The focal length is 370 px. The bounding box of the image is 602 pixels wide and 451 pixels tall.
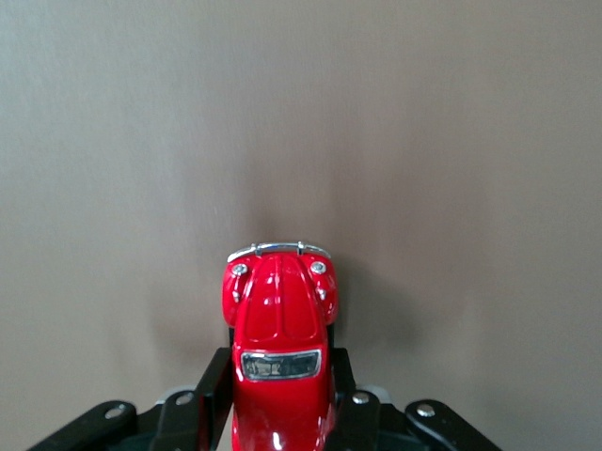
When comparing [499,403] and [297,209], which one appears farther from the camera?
[499,403]

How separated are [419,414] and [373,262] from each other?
0.071 meters

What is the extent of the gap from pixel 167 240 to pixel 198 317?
3.7 cm

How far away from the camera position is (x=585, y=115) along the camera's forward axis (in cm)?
16.1

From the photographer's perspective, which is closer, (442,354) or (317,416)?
(317,416)

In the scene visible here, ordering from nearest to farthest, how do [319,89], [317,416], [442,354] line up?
[317,416], [319,89], [442,354]

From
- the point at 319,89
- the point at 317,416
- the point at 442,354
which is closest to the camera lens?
the point at 317,416

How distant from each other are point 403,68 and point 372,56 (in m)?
0.014

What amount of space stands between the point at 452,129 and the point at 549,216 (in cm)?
6.3

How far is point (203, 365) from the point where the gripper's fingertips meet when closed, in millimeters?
36

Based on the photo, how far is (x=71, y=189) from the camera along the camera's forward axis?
5.91 inches

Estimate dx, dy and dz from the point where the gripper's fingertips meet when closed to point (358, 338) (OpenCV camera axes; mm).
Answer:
(36, -11, 6)

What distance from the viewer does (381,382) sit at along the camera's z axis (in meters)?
0.176

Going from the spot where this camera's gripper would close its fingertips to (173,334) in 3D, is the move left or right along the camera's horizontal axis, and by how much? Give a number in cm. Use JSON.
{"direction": "left", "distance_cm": 4.8}

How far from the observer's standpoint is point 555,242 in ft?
0.561

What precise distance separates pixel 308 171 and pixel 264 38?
56mm

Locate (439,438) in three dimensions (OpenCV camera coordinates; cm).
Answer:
(3.6, 5.5, 9.5)

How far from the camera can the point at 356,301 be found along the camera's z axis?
0.548ft

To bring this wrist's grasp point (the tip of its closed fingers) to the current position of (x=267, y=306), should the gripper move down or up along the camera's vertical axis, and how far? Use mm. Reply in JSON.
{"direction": "up", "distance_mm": 35}

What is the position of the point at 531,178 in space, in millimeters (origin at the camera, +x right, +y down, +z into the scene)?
(104, -23, 164)

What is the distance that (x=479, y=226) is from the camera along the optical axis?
0.166m

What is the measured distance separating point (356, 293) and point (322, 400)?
0.052 m

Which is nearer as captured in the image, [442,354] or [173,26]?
[173,26]

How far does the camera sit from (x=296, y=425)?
0.128 meters

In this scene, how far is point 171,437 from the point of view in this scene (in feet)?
0.299

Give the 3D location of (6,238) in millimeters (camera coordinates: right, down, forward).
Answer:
(-125, 4, 151)

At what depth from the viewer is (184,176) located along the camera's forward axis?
15.3 cm
